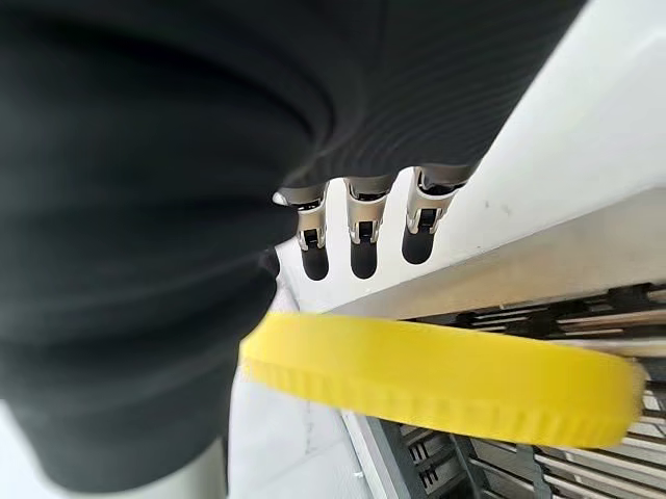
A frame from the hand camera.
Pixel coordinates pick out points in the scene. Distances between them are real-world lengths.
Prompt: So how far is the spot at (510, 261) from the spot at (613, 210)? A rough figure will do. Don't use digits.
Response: Two inches

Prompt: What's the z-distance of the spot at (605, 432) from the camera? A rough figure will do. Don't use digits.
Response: Five inches

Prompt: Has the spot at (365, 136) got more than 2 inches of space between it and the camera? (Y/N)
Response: Y

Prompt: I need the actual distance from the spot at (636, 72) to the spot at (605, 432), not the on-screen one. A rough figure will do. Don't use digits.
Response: Five inches

